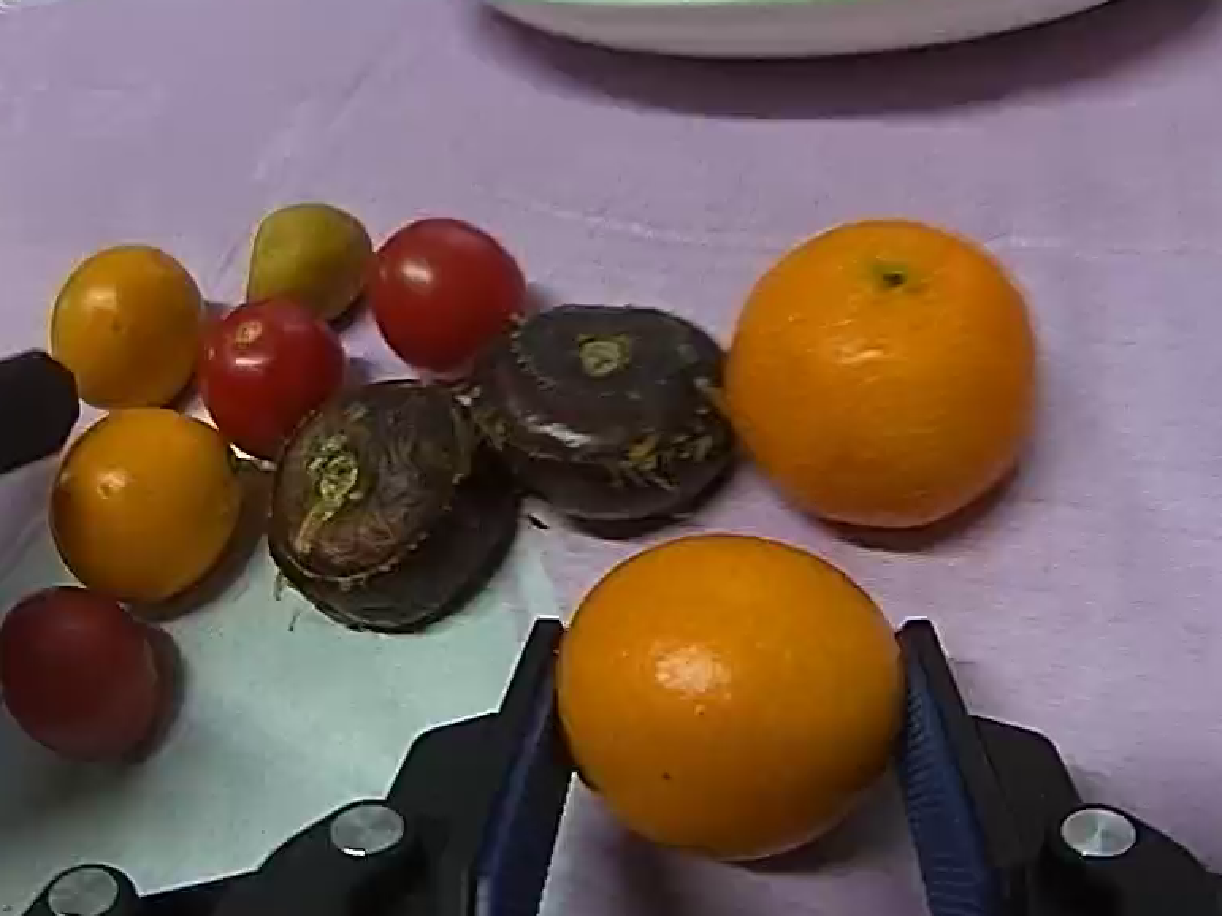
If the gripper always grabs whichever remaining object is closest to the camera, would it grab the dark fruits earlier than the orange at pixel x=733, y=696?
no
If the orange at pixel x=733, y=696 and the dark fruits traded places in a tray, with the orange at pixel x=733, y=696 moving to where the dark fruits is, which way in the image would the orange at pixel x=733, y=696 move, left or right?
left
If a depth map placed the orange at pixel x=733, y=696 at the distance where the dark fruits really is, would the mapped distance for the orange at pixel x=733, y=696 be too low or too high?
too high
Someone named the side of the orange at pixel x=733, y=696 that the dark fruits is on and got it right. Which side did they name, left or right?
left
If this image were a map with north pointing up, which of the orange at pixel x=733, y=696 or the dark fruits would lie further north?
the dark fruits
